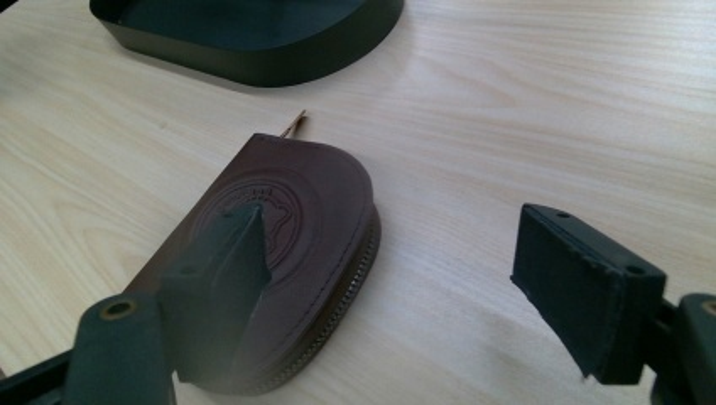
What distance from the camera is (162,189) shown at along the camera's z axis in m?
0.217

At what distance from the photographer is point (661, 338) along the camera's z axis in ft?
0.207

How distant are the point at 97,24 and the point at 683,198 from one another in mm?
476

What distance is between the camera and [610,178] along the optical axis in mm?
158

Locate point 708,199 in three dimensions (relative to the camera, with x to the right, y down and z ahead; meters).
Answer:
(0.139, -0.001, 0.144)

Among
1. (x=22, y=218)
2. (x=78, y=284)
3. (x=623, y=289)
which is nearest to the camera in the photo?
(x=623, y=289)

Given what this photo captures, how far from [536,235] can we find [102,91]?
336 mm

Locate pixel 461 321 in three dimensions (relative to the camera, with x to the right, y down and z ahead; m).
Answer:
(0.041, 0.046, 0.142)

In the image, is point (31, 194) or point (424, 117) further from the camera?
point (31, 194)

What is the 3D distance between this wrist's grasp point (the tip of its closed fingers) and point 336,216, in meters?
0.040

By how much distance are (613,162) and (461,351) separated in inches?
4.21

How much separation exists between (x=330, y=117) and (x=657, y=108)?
162 mm

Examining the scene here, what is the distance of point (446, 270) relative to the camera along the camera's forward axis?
154 mm

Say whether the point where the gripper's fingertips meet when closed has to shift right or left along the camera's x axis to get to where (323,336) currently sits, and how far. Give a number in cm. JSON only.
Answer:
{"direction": "left", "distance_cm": 2.2}

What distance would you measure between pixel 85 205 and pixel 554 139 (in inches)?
10.64

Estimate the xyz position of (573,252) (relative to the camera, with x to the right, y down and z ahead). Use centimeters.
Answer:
(4.4, 1.0, 7.4)

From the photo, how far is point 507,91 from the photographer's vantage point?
7.65 inches

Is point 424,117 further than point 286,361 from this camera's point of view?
Yes

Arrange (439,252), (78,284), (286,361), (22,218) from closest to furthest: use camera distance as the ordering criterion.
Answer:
(286,361) → (439,252) → (78,284) → (22,218)

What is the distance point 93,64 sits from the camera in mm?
318

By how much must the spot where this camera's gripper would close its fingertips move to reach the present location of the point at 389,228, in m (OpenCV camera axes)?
(0.006, 0.006, 0.057)

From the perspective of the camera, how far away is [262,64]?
225 mm

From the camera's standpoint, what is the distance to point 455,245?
6.25 inches

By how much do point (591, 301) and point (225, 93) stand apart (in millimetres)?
245

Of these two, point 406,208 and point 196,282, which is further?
point 406,208

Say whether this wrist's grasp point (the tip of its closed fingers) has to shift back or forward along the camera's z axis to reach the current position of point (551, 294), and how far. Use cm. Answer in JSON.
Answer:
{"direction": "back", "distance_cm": 3.0}

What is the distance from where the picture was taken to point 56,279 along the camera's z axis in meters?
0.201
